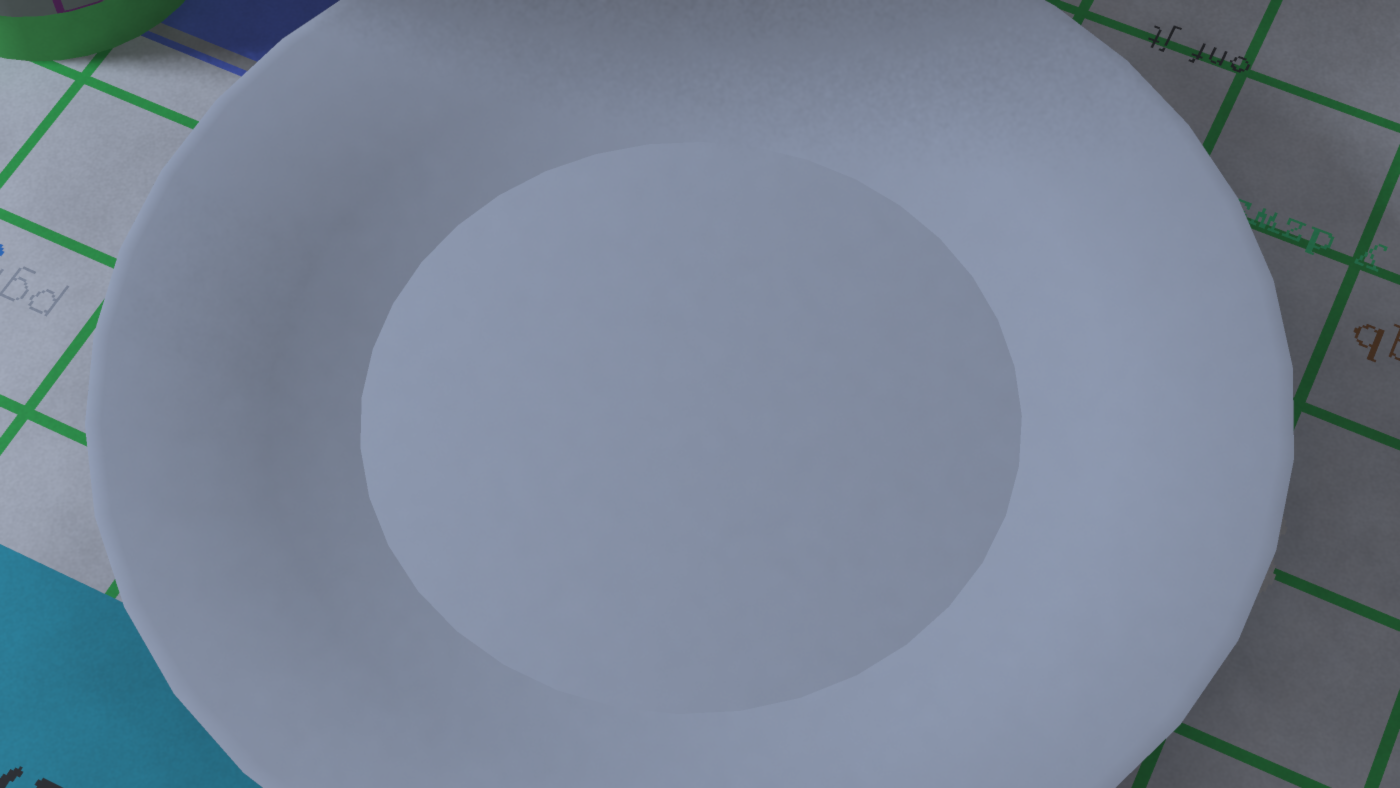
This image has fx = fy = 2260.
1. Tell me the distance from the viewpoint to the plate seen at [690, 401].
448 mm.
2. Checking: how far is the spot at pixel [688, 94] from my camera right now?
482 mm.
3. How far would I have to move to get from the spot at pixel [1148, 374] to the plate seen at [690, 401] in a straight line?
89 mm.
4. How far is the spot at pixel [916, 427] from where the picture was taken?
444 mm.
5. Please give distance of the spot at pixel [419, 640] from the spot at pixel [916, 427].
105 mm.
